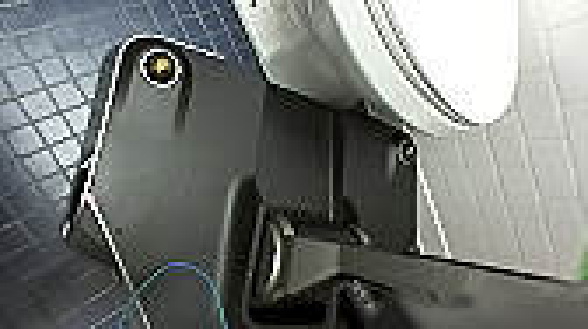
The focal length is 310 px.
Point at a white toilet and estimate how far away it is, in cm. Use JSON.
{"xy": [418, 57], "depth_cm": 46.4}
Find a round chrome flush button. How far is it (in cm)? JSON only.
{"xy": [159, 68], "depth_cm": 43.5}
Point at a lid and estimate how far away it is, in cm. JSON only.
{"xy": [449, 36], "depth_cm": 49.3}
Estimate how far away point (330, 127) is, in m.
0.663
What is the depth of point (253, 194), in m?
0.472
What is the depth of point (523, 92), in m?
0.683
